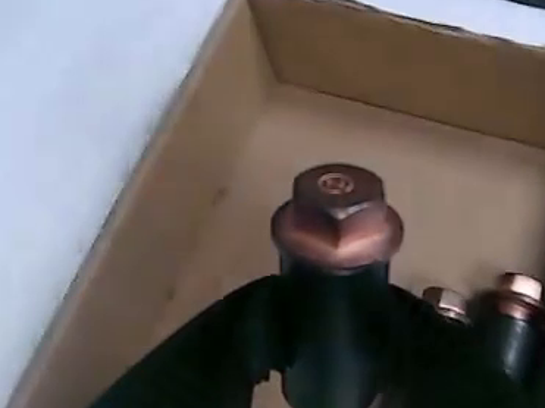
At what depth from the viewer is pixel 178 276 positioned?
24.3 centimetres

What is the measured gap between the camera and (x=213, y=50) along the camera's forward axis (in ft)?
0.754

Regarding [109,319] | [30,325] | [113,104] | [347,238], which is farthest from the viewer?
[113,104]

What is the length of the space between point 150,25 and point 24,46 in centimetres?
5.9

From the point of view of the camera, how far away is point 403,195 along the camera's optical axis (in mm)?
245

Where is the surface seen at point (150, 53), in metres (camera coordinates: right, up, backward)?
(-0.054, 0.068, -0.309)

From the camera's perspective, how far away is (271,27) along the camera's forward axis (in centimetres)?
24.7

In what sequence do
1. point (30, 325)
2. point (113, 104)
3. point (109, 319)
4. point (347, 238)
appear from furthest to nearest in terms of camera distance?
point (113, 104), point (30, 325), point (109, 319), point (347, 238)

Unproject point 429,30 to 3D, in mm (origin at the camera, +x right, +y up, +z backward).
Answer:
(52, 58, -216)

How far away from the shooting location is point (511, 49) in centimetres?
20.8

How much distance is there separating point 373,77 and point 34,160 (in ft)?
0.477

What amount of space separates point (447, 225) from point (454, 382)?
140 mm

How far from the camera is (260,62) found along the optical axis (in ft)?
0.854

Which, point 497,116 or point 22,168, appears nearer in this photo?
point 497,116

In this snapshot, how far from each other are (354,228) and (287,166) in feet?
0.482

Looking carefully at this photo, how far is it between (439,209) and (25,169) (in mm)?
170

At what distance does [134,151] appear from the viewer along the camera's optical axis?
282 mm

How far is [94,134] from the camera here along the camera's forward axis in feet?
0.955

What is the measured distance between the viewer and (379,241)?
0.118 meters

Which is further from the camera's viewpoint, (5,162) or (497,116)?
(5,162)

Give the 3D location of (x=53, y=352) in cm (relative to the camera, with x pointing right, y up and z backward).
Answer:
(-5.9, -4.1, -18.9)

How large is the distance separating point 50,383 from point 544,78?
0.177m
